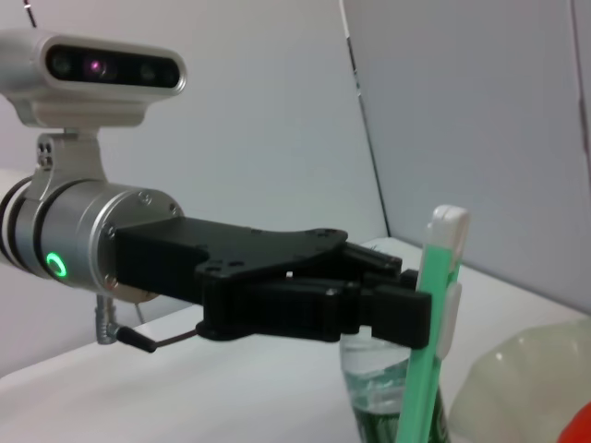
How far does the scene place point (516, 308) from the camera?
59.4 centimetres

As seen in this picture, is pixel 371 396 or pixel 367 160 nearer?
pixel 371 396

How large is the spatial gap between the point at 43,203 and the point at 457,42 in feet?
1.591

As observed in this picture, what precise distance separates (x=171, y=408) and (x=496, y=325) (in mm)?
338

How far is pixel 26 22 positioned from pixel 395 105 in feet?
1.550

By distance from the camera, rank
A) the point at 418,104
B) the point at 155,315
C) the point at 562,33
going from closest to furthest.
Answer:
1. the point at 562,33
2. the point at 418,104
3. the point at 155,315

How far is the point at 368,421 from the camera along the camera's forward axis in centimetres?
35.5

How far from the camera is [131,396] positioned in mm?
604

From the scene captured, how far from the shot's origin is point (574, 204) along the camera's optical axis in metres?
0.523

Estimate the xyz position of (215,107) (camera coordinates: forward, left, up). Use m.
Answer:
(0.773, 0.119, 0.159)

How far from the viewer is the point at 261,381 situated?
22.49 inches

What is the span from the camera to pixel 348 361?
355 millimetres

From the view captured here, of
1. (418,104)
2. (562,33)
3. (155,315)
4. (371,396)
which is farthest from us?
(155,315)

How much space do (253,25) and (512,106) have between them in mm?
378

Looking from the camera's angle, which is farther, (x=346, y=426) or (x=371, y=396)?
(x=346, y=426)

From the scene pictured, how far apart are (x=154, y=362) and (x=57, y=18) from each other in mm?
432

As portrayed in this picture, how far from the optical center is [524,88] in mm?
532

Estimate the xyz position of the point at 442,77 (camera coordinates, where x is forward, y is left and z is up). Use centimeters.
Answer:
(64.3, -16.1, 16.7)

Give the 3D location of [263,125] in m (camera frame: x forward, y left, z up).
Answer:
(0.801, 0.055, 0.140)

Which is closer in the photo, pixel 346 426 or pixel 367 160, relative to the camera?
pixel 346 426

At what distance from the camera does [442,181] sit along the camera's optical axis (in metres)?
0.714

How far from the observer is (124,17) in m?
0.711

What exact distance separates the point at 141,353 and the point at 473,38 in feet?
1.732
